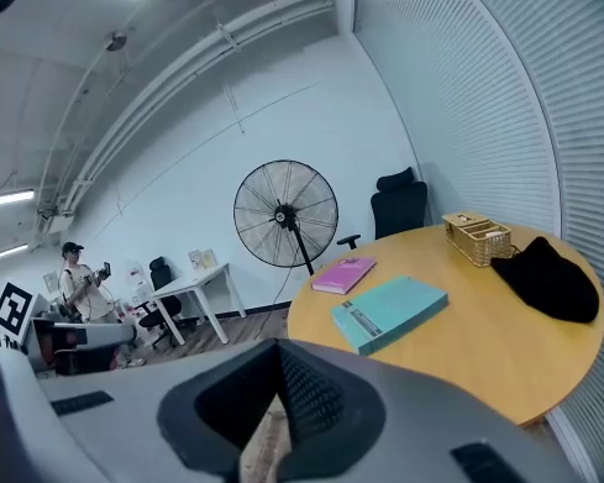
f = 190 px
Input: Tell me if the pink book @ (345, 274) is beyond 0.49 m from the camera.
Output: Yes.
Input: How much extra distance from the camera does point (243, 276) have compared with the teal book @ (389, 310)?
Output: That's about 1.67 m.
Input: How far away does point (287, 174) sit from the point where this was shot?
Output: It's 1.24 m away.
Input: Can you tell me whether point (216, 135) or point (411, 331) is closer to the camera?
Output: Point (411, 331), it seems.
